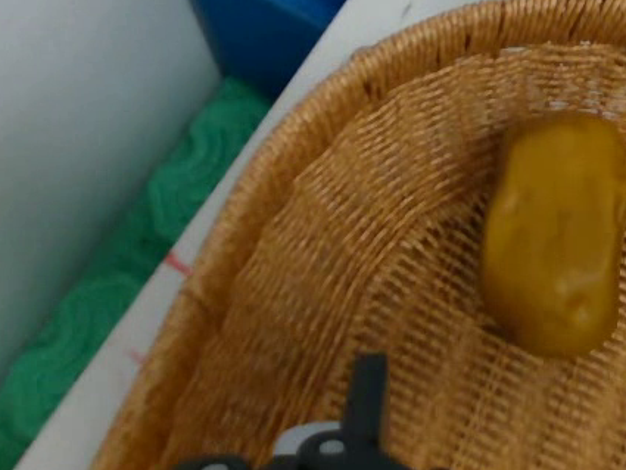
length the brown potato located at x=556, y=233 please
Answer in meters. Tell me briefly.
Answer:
I'd put the brown potato located at x=556, y=233 at 0.092 metres.
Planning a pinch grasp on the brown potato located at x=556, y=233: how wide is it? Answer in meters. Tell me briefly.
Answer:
0.049 metres
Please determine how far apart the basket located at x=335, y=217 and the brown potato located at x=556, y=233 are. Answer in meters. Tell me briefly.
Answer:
Roughly 0.088 metres in a straight line.
